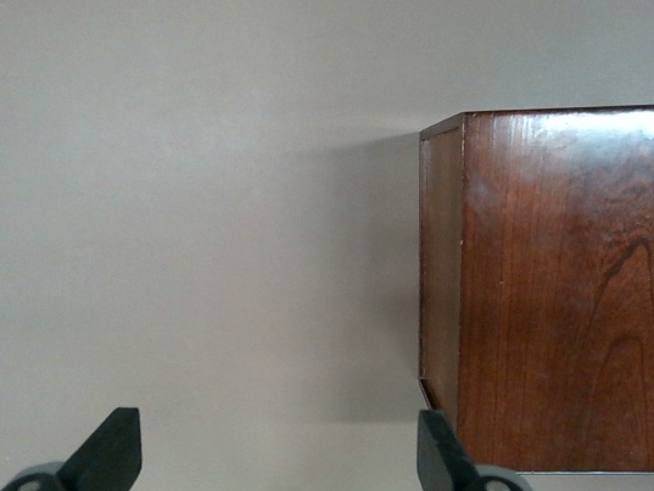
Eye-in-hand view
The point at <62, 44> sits 610 mm from the camera.
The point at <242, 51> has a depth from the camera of 609 mm.
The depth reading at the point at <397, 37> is 603 mm.
